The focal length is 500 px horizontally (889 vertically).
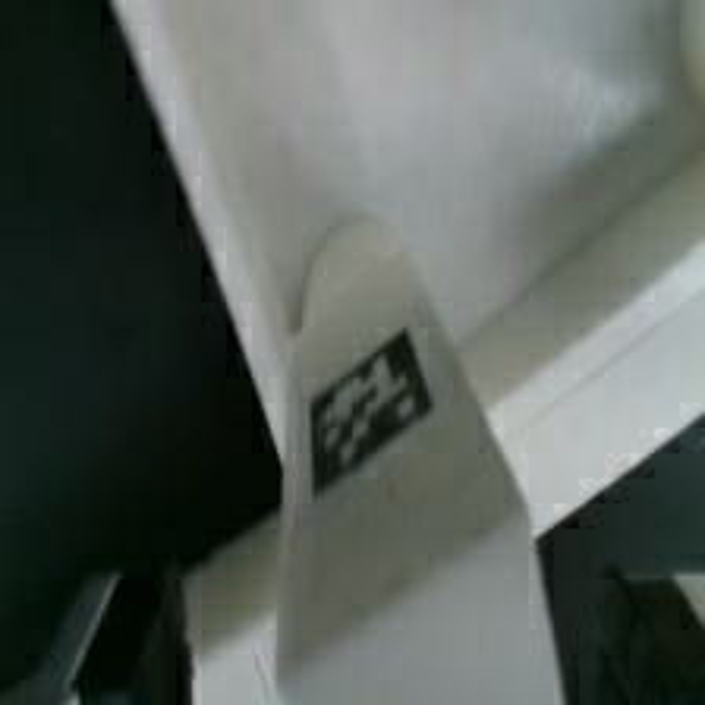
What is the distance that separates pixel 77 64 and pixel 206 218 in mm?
47

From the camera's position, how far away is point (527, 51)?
0.137 m

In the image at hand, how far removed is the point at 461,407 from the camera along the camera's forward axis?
0.074 metres

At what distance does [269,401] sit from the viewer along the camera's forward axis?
123 millimetres

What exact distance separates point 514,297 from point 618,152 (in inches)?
1.46

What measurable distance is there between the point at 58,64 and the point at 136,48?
0.128 feet

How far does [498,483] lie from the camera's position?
0.061m

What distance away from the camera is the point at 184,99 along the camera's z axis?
0.346 feet

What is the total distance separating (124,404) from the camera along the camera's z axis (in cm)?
14.8

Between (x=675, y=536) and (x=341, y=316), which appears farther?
(x=675, y=536)

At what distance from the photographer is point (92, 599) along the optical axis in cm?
7.7

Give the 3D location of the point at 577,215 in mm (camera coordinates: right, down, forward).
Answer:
(65, -22, 149)

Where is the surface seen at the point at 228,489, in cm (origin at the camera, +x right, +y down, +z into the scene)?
(-4.1, 2.5, 15.8)

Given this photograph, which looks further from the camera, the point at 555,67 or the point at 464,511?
the point at 555,67

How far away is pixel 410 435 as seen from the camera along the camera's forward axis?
0.075 m

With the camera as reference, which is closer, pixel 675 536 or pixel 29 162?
pixel 29 162

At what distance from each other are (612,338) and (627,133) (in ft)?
0.130

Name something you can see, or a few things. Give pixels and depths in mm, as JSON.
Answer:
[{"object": "panel", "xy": [473, 158], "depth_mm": 142}]
